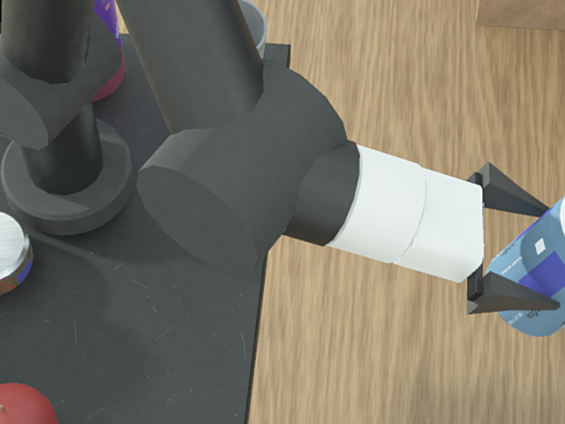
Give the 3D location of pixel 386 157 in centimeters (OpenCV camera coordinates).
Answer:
(7.2, -3.8, 100.4)

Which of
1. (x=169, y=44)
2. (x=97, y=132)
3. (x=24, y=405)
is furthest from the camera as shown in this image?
(x=97, y=132)

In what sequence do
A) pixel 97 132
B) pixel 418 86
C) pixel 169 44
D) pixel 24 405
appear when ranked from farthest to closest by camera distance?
pixel 418 86
pixel 97 132
pixel 24 405
pixel 169 44

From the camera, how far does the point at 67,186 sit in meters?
1.433

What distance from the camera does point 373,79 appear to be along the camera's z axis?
7.870 ft

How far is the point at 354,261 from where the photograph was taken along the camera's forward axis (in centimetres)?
220.6

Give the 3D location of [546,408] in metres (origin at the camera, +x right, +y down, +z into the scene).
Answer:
(0.378, 0.281, 2.068)

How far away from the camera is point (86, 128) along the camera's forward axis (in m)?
1.382

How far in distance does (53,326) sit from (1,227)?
11.2 cm

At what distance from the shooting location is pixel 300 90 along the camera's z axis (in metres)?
0.965

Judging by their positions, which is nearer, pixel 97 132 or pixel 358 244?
pixel 358 244

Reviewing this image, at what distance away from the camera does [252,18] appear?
4.912ft

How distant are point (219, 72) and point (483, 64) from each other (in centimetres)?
152.5

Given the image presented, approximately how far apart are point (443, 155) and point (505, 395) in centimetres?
42.9

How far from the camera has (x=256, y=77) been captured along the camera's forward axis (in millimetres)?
960

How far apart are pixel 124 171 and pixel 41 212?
0.093 m

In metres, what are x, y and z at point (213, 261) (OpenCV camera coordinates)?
(-0.048, 0.034, 0.996)

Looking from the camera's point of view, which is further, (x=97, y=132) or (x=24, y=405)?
(x=97, y=132)

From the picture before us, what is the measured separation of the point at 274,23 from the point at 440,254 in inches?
59.41

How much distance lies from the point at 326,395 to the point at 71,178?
77.1 cm

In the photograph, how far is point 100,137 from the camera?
1.483 m

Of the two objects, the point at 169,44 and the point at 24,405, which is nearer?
the point at 169,44

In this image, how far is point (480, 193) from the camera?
3.421ft
